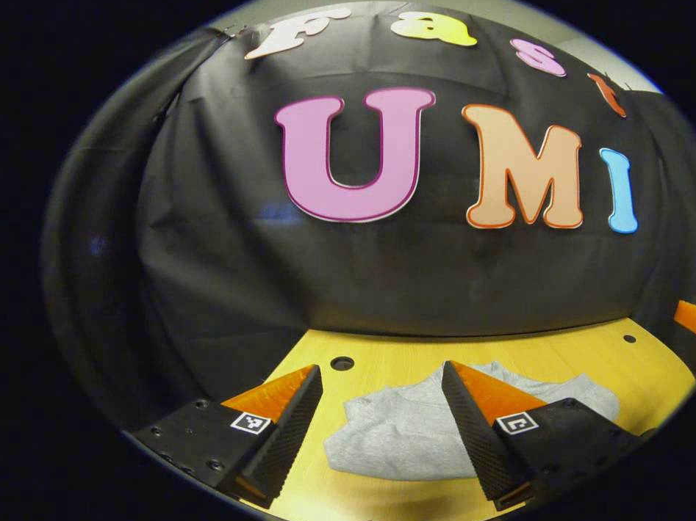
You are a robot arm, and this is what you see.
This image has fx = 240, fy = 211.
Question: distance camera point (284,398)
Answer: Looks like 9.1 cm.

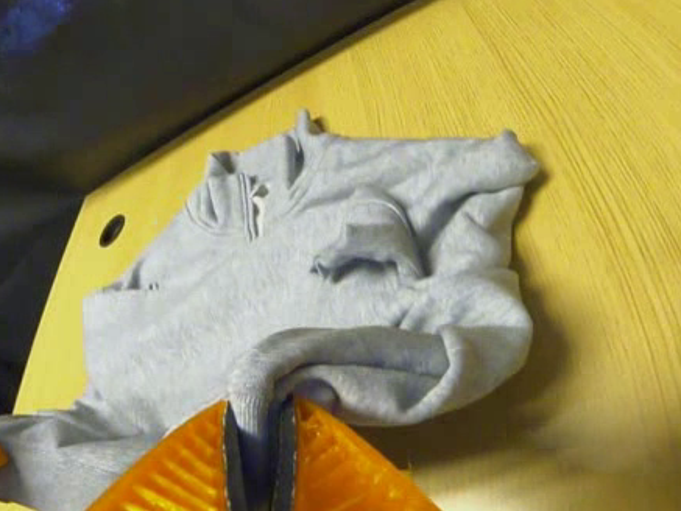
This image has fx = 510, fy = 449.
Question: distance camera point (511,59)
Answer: Looks like 39.7 cm.

